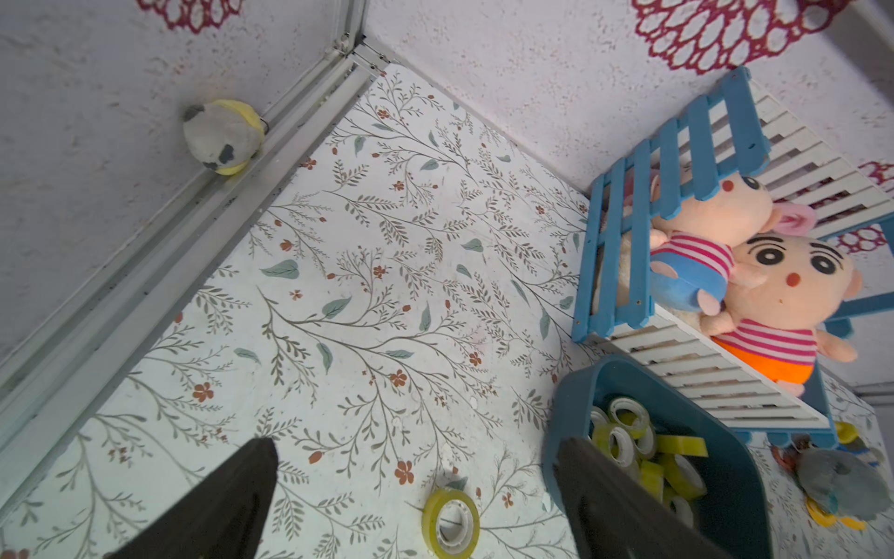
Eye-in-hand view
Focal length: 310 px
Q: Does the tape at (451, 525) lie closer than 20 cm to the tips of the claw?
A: no
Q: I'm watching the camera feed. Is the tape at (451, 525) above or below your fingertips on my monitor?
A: below
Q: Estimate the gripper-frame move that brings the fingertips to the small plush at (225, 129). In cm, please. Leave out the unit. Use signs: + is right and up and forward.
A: [-19.1, 7.1, 26.5]
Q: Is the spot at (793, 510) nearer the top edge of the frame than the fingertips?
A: no
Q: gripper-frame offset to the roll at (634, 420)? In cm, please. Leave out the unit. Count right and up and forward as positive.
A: [24.9, -22.2, 19.6]
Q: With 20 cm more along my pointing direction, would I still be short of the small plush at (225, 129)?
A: yes
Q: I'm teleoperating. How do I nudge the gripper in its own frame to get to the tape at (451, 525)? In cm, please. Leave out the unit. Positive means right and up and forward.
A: [2.4, -22.2, 9.2]
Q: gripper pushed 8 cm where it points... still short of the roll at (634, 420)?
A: yes
